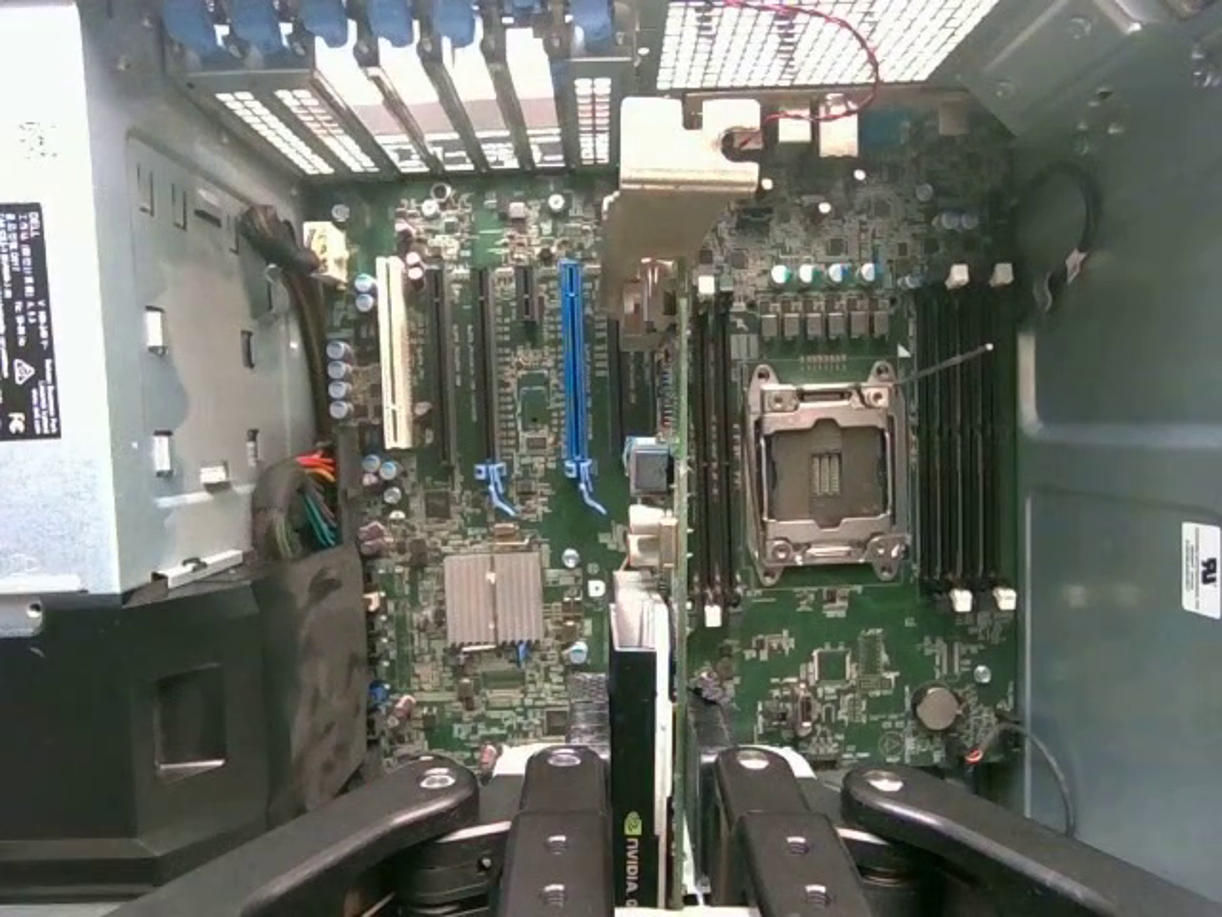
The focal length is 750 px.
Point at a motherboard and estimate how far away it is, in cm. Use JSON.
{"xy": [837, 402], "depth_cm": 34.8}
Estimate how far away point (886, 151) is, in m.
0.345
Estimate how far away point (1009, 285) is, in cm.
34.2
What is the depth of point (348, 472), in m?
0.336
